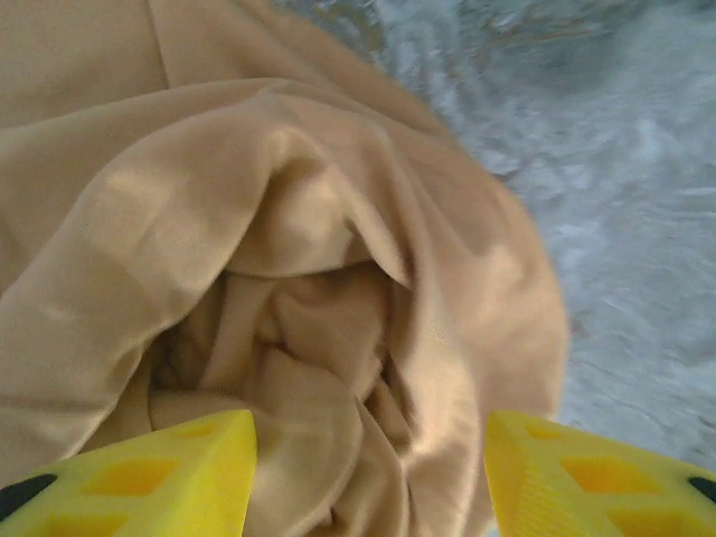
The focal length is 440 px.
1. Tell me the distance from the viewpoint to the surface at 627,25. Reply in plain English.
From where the picture was taken, the surface at 627,25 is about 20.5 centimetres away.
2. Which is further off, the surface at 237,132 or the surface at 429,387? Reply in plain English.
Comparing the surface at 429,387 and the surface at 237,132, the more distant object is the surface at 429,387.
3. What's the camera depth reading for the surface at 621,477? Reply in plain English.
The depth of the surface at 621,477 is 6.9 centimetres.
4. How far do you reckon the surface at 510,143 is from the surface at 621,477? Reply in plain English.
The actual distance between the surface at 510,143 and the surface at 621,477 is close to 15.2 centimetres.
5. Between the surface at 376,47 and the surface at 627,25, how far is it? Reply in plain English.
The distance separating the surface at 627,25 and the surface at 376,47 is roughly 12.7 centimetres.
